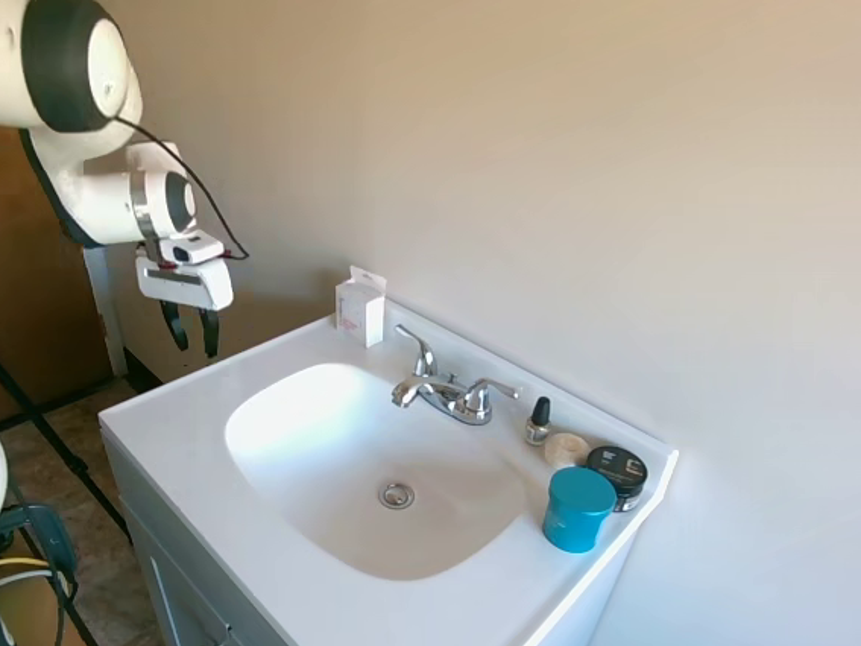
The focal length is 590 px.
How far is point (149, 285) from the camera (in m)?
1.017
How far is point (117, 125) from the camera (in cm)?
61.2
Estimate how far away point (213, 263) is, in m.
0.928
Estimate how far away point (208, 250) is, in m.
0.917
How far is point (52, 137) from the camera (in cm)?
62.1
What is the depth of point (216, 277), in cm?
92.6
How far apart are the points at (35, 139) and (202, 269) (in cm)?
30.7
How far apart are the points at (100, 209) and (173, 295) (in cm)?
21.6
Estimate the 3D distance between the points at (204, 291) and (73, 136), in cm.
35.0
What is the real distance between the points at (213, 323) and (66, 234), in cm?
26.3
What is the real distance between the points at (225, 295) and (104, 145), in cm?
33.8
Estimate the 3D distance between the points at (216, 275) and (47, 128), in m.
0.344
